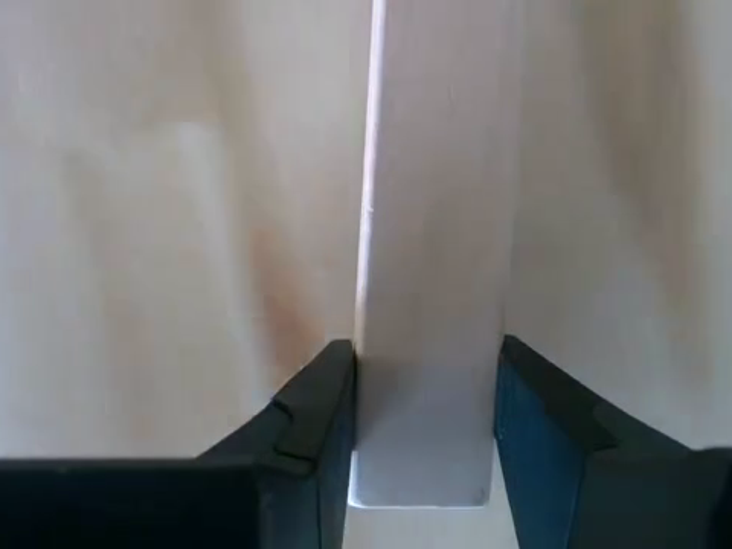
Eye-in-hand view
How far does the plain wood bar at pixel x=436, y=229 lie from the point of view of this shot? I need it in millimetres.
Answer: 93 millimetres.
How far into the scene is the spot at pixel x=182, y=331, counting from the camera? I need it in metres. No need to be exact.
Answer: 0.13 metres.
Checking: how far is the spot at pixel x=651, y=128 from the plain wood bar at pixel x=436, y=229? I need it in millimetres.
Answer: 78 millimetres.
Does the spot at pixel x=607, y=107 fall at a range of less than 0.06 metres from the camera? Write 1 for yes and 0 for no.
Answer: 0
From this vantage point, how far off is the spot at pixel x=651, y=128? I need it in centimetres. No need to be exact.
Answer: 13 centimetres.
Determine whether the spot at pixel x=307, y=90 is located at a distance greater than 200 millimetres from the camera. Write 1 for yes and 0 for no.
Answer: 0
